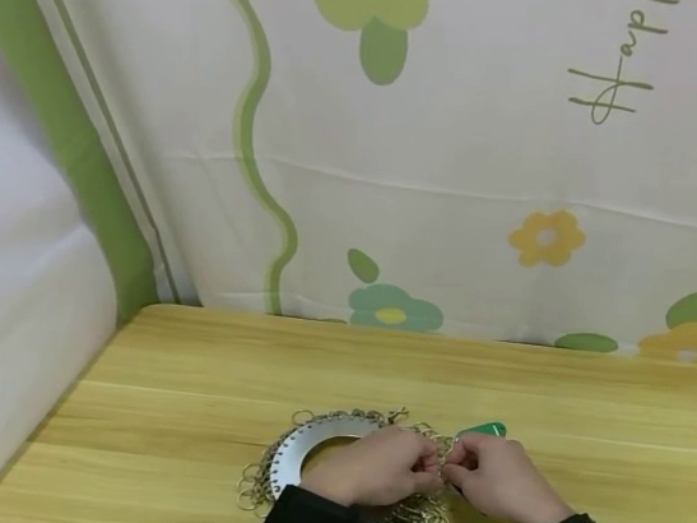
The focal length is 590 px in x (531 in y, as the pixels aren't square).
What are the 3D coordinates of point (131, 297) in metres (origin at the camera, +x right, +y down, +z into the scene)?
(-0.256, 0.052, 0.779)

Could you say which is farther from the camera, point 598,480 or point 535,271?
point 535,271

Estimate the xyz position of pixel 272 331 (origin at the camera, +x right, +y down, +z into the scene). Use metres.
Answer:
(-0.092, 0.098, 0.760)

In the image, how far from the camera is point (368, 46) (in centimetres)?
51.1

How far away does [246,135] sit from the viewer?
2.036ft

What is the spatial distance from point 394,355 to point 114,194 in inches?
14.03

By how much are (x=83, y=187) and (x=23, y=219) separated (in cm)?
9.0

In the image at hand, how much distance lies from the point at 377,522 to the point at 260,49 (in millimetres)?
467

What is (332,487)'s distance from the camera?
43.2cm

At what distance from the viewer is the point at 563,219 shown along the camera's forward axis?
588mm

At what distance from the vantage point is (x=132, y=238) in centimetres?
74.9

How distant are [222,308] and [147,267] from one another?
3.95 inches

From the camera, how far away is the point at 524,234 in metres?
0.612

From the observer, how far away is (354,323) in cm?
76.2

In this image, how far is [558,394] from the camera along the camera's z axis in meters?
0.644

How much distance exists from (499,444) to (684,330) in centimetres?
32.7

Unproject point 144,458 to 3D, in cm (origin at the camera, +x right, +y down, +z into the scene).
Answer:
(-20.1, 21.8, 61.3)

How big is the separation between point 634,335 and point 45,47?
2.163 ft

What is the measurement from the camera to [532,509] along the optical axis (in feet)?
1.347
